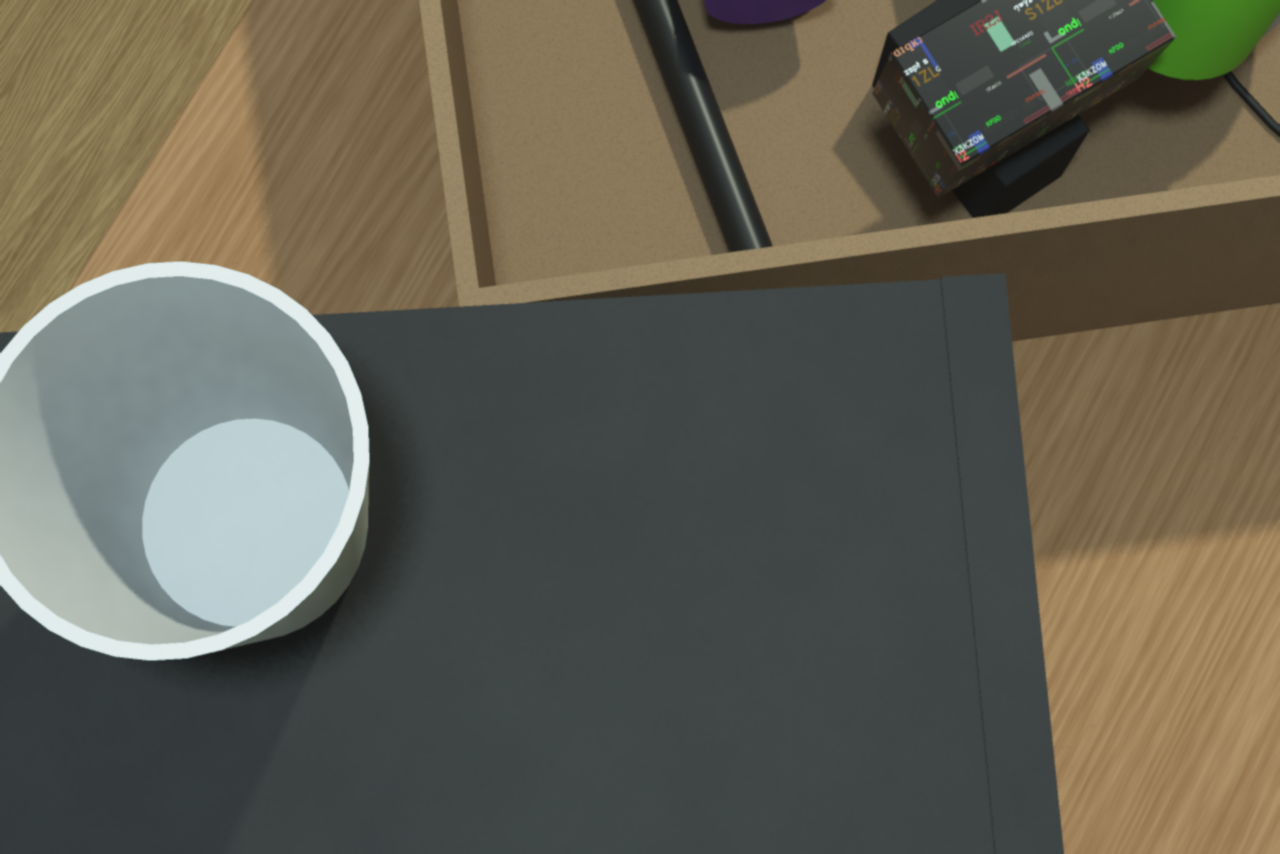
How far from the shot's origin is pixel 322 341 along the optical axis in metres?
0.389

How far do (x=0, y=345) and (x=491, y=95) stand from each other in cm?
68.4

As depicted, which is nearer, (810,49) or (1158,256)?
(1158,256)

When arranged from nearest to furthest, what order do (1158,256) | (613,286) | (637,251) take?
(613,286), (1158,256), (637,251)

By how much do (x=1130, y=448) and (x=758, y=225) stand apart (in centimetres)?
24.6

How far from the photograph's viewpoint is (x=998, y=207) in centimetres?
108.2

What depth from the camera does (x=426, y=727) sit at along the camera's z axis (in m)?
0.457

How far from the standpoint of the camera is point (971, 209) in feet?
3.640

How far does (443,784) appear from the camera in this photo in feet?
1.489

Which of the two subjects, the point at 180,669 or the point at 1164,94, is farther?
the point at 1164,94

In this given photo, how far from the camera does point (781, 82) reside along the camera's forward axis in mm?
1135

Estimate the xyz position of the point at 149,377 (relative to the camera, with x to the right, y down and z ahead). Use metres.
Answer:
(-0.110, -0.011, 0.432)

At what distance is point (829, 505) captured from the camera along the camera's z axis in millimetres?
467

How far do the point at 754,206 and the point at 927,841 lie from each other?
68.4 cm

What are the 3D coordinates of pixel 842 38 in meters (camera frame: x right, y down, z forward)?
(0.120, -0.231, 1.141)

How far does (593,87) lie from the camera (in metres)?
1.135

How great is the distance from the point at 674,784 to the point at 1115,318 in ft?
2.294

